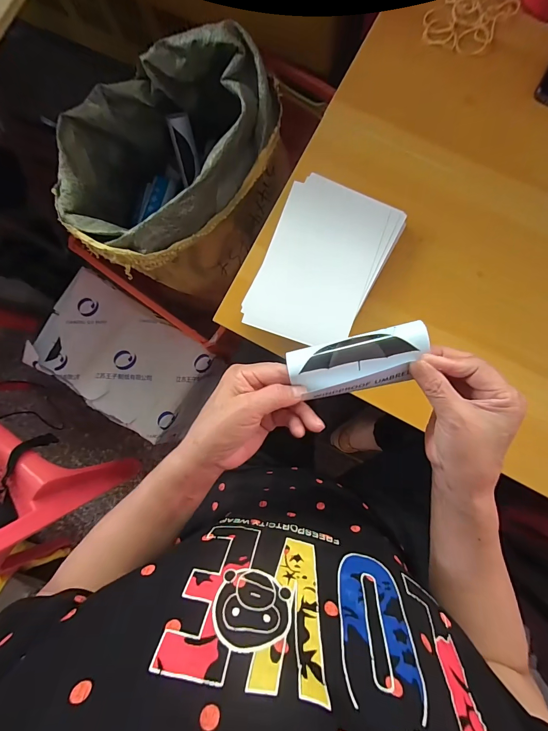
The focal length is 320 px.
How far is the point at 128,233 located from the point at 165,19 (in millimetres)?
878

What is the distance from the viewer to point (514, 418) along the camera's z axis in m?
0.25

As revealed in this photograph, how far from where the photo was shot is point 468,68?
0.41m

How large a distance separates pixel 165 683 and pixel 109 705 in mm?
26

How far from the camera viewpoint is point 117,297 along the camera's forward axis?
75.8 cm

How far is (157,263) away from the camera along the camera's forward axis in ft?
1.56

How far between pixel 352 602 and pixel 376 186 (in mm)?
433

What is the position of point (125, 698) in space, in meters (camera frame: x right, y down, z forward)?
(-0.072, 0.162, 0.158)

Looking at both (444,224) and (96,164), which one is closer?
(444,224)

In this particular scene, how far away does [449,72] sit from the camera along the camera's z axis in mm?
410

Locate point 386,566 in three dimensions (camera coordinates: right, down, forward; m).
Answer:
(0.090, 0.162, 0.262)

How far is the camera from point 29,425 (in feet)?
3.30

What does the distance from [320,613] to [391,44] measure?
2.015 feet

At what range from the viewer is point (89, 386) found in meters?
0.75

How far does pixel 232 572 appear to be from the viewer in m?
0.23

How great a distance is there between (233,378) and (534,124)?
47.6 centimetres

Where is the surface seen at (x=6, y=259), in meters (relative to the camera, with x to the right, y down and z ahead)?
(-0.820, -0.324, 0.998)

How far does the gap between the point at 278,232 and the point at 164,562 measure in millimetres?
343

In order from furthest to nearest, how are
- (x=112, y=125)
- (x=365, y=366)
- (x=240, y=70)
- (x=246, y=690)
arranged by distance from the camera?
1. (x=112, y=125)
2. (x=240, y=70)
3. (x=365, y=366)
4. (x=246, y=690)

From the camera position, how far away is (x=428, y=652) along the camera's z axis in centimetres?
20.7

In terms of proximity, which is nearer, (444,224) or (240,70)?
(444,224)

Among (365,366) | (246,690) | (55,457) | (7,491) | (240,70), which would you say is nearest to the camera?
(246,690)

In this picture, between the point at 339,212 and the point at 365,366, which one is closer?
the point at 365,366
